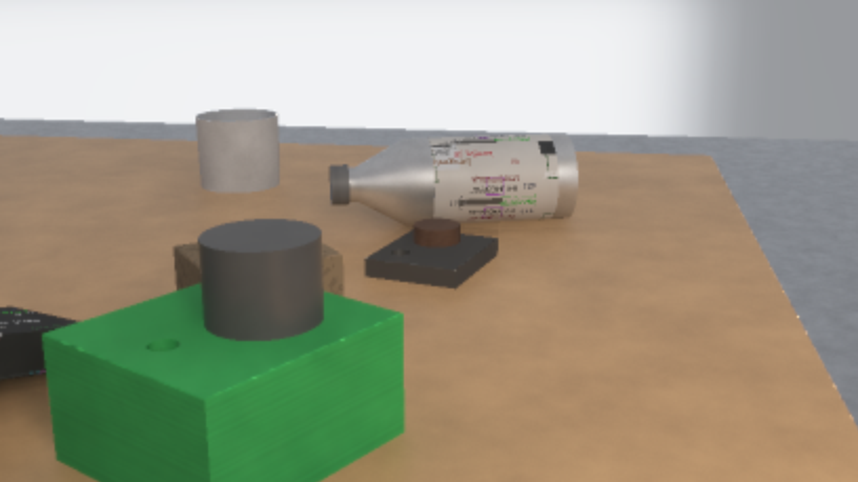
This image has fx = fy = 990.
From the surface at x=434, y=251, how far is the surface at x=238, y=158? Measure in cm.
27.3
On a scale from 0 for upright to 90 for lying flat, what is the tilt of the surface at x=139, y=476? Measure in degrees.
0
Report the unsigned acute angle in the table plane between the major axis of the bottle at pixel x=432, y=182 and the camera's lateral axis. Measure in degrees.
9
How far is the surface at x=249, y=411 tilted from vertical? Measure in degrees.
0
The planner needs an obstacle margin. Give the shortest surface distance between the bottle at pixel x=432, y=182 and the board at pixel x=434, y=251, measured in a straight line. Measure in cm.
2.7
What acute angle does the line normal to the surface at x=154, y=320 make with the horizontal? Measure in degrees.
90
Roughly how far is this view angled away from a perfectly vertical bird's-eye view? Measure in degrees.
74
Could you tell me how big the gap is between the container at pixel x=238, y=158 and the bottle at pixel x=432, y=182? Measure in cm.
12.6
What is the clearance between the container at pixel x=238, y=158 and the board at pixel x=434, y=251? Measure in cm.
21.5
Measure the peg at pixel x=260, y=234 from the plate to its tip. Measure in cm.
3.6
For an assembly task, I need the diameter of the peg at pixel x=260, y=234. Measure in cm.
4.9
